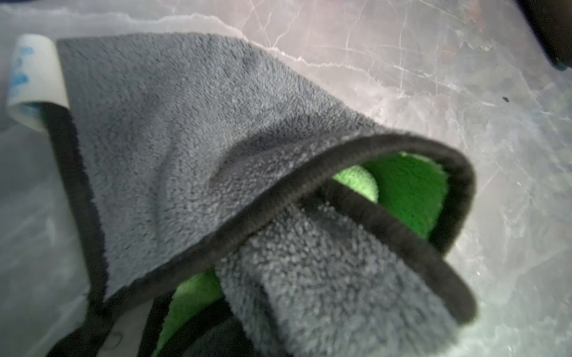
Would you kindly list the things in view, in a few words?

A two-sided cloth with a tag, a marbled surface, a dark object in the corner

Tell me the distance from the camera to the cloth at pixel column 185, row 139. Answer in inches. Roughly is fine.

3 in

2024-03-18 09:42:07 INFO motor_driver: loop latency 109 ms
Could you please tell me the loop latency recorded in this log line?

The recorded loop latency is 109 ms.

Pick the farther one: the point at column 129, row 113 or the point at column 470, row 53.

The point at column 470, row 53

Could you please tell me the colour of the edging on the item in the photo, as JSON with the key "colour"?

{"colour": "black"}

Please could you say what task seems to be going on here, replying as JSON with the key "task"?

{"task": "handling or folding a cloth"}

